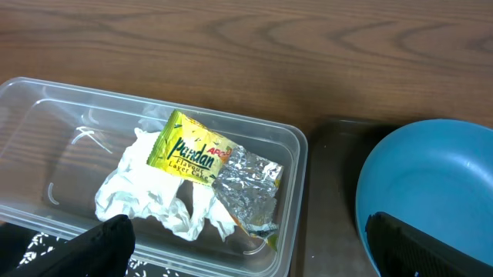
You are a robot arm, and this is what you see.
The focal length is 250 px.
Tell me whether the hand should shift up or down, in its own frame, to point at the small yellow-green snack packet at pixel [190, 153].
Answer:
Go down.
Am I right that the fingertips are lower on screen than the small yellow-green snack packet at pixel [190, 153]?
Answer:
Yes.
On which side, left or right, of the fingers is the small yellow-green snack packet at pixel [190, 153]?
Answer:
I'd say left.
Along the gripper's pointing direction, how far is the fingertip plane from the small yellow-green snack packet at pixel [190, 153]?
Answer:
13.9 cm ahead.
